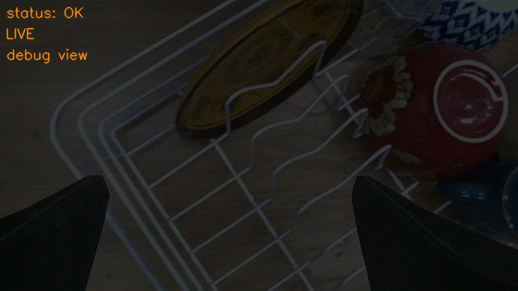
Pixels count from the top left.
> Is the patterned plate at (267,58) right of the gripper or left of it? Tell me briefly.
Hmm, right.
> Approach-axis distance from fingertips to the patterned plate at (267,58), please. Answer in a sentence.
That'd be 15.6 cm.
